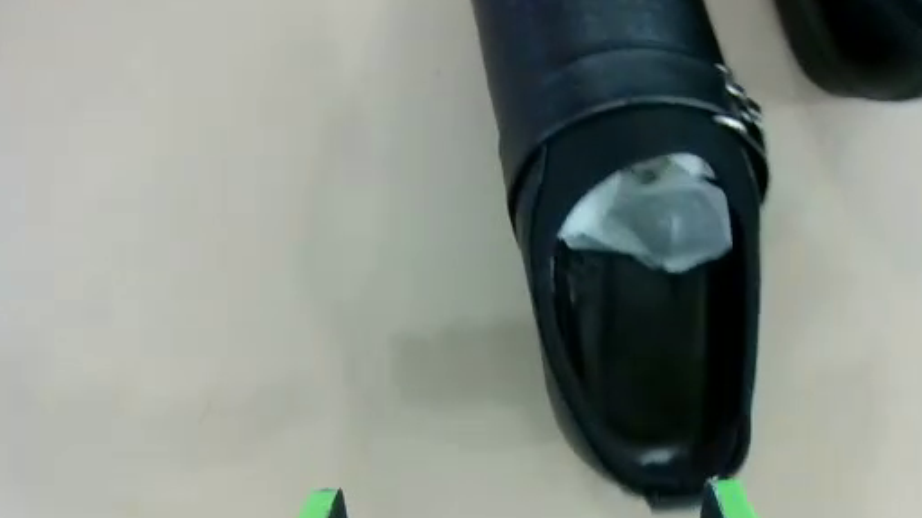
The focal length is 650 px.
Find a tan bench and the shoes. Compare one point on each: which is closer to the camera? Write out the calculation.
Tan bench: pixel (212, 228), depth ≈ 25.7 cm
Shoes: pixel (598, 29), depth ≈ 17.7 cm
Compare the depths: 17.7 < 25.7
Answer: shoes
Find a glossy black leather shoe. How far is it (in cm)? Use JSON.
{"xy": [634, 228], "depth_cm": 17.7}
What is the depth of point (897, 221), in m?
0.27
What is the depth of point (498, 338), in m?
0.27
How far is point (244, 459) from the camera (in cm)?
28.0
